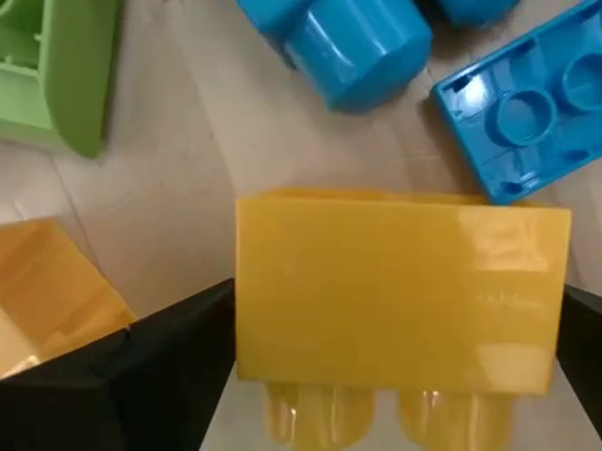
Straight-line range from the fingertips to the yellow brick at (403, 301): 3.1 cm.
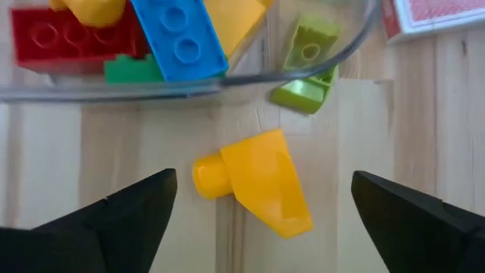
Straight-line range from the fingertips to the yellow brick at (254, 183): 3.1 cm.
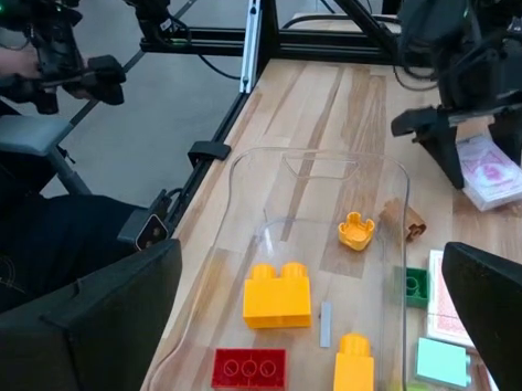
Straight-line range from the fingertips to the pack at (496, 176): 38.1 cm.
